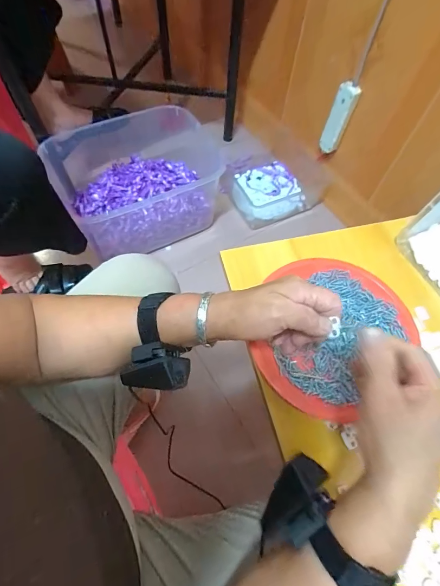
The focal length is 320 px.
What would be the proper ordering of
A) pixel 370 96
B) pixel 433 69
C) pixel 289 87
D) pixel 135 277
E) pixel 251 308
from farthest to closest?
1. pixel 289 87
2. pixel 370 96
3. pixel 433 69
4. pixel 135 277
5. pixel 251 308

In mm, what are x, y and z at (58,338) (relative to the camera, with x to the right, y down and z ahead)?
(-159, 45, 313)

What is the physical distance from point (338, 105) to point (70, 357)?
0.944 meters

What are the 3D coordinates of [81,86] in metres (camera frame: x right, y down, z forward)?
(-0.528, -0.783, 1.205)

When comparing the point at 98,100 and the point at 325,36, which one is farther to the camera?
the point at 98,100

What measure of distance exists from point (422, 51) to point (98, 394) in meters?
0.921

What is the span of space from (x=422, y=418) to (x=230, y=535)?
0.819 ft

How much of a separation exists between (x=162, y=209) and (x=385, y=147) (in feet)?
2.233

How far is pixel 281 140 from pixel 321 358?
1203 millimetres

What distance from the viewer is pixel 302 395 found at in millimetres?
343

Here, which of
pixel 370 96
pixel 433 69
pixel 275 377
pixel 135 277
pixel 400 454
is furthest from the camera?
pixel 370 96

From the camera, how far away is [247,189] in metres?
1.168

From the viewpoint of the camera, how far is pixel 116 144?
1144mm

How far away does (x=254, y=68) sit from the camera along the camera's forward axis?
1.180m

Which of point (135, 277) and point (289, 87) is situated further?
point (289, 87)

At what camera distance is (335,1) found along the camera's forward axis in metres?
0.916

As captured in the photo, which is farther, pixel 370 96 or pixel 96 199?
pixel 96 199

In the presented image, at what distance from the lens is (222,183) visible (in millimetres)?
1177

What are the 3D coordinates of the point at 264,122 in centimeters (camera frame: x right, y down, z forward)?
(18.3, -70.8, 131.5)

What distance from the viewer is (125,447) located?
513 mm

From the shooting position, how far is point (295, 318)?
26.2 cm

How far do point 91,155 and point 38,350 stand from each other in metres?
1.073

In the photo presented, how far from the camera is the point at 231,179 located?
3.861ft
